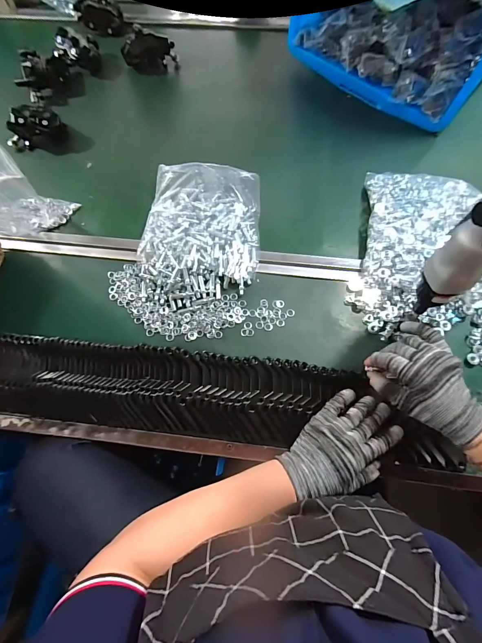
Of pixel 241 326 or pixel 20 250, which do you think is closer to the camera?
pixel 241 326

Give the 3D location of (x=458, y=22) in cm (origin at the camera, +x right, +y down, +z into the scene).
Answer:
(38.7, -53.2, 55.7)

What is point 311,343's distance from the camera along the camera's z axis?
1.588ft

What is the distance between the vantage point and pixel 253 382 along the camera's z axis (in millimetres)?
439

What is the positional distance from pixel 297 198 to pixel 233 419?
40.2 cm

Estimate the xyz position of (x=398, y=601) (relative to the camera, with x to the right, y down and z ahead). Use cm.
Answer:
(9.9, 17.7, 19.8)

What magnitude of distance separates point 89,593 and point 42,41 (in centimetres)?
133.7

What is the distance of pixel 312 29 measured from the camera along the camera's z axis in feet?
2.100

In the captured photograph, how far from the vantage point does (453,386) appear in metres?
0.347

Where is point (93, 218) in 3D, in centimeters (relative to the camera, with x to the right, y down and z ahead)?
(-26.9, -18.7, 57.3)

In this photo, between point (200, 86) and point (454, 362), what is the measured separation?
0.765 m

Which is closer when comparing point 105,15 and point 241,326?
point 241,326

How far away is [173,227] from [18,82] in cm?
51.4

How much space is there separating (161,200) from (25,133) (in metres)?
0.321

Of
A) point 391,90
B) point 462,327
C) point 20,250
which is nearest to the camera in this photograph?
point 462,327

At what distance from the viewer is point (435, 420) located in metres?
0.351

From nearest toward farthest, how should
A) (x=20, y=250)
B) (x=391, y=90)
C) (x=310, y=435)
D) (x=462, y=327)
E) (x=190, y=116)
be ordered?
(x=310, y=435)
(x=462, y=327)
(x=20, y=250)
(x=391, y=90)
(x=190, y=116)

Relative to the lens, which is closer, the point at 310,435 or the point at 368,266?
the point at 310,435

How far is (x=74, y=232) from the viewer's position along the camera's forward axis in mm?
561

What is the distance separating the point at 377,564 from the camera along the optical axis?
8.70 inches

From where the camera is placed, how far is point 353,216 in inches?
21.94

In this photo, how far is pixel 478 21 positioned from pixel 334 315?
586mm

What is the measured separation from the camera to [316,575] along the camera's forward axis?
21.3cm
